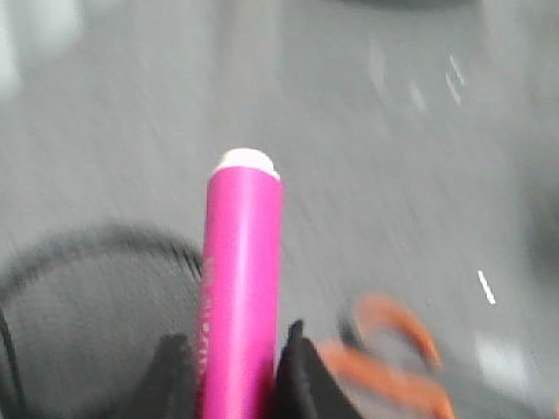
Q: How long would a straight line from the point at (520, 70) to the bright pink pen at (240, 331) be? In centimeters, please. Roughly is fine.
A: ~59 cm
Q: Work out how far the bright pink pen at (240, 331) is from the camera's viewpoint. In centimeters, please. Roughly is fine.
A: ~11 cm
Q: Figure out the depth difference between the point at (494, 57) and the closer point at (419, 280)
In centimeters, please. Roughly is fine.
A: ~25 cm
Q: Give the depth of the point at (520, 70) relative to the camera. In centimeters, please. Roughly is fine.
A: ~63 cm
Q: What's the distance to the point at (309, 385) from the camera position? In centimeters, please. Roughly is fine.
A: ~9 cm
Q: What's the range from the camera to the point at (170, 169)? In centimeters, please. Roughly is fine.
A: ~47 cm
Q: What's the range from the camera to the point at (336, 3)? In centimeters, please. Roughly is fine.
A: ~73 cm
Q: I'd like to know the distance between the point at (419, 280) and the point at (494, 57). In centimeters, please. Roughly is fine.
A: ~34 cm
